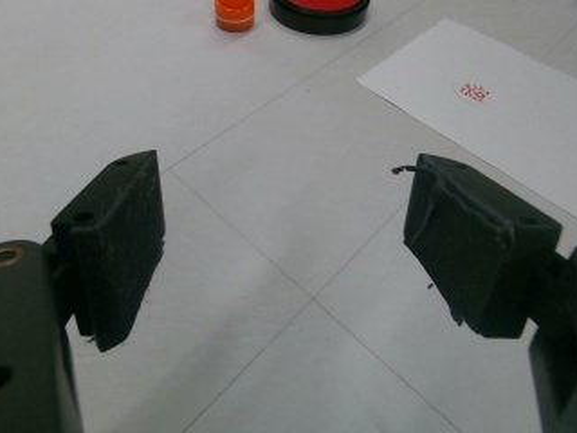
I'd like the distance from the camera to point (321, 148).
7.8 in

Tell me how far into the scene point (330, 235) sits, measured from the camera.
6.7 in

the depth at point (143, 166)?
3.8 in

